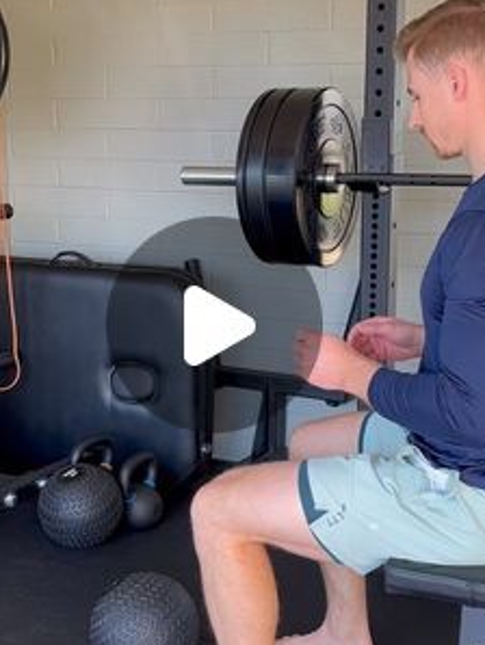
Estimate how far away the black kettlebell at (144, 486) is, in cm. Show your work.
Endpoints: (135, 454), (147, 529)
Physical size: about 20.0 cm
Apparent size = sqrt((147 - 135)^2 + (529 - 454)^2) = 76 px
Focal length: about 1140 px
Depth = focal length * physical size / apparent size = 1140 * 20.0 / 76 = 300.0 cm
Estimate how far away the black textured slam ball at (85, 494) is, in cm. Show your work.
Endpoints: (89, 440), (89, 549)
Physical size: about 26.9 cm
Apparent size = 549 - 440 = 109 px
Depth = focal length * physical size / apparent size = 1140 * 26.9 / 109 = 281.3 cm
